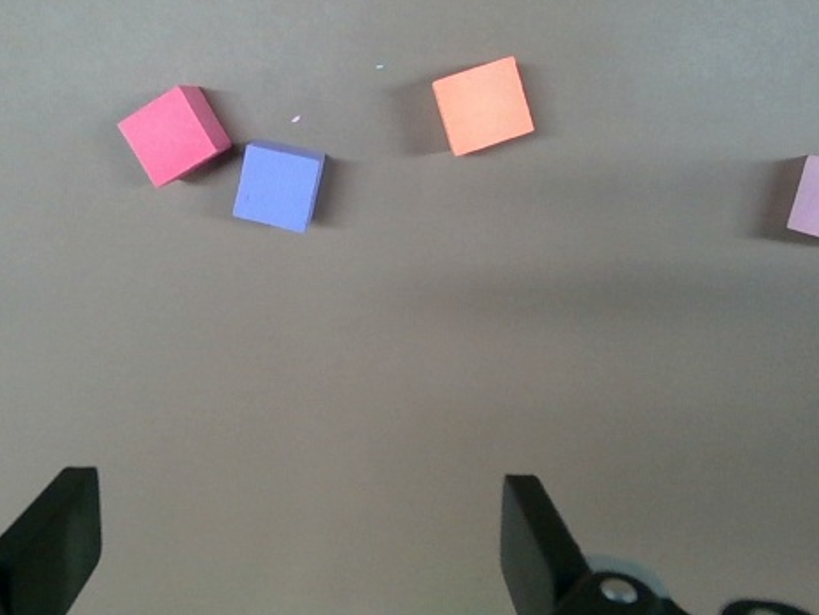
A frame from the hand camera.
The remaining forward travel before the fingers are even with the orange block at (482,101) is 36.9 cm.
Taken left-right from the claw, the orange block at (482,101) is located 11.5 cm to the right.
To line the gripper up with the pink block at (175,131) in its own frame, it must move 12.2 cm up.
